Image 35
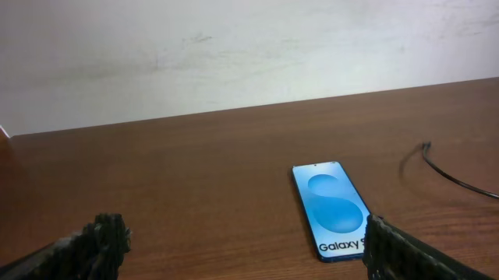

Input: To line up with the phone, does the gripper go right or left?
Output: Right
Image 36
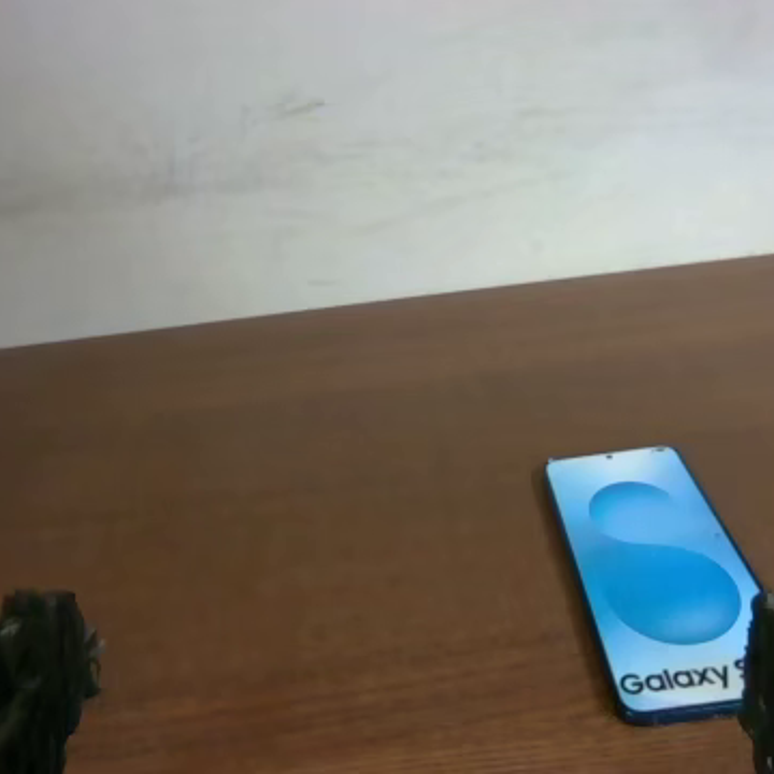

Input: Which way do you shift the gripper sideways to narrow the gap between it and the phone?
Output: Right
